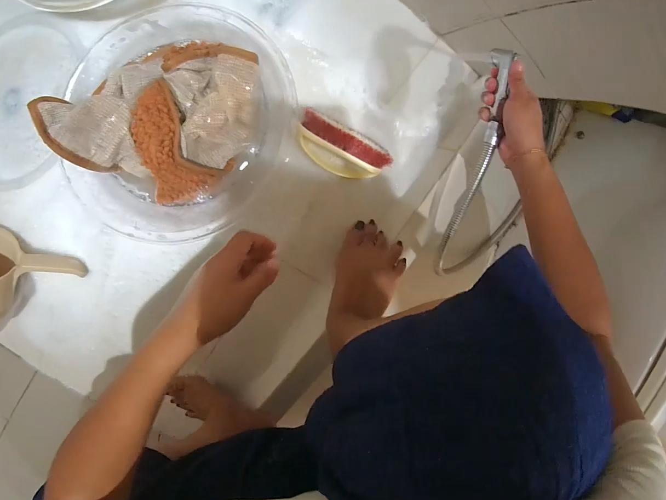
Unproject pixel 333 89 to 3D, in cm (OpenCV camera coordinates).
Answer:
(0.6, -23.8, 46.0)

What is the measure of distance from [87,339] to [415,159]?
2.123ft

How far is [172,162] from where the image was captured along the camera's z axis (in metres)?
0.35

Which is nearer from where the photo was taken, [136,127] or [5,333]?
[136,127]

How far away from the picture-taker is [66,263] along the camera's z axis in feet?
1.33

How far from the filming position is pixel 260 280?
0.962ft

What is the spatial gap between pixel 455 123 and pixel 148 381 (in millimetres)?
562

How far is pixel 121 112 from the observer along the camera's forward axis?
321 millimetres

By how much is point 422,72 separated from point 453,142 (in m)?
0.13

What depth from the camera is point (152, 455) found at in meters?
0.32

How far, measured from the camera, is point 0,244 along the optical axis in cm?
34.7

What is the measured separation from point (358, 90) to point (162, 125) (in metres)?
0.28

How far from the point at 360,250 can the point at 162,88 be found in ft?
1.12

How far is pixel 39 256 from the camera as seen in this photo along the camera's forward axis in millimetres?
375

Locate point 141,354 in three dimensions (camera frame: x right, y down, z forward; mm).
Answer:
(-153, 82, 228)

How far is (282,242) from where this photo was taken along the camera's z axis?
0.50 m

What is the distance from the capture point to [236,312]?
0.28 metres

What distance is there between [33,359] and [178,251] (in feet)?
1.38

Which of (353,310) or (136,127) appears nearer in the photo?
(136,127)

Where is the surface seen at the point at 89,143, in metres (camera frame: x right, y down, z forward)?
(-0.286, -0.138, 0.313)
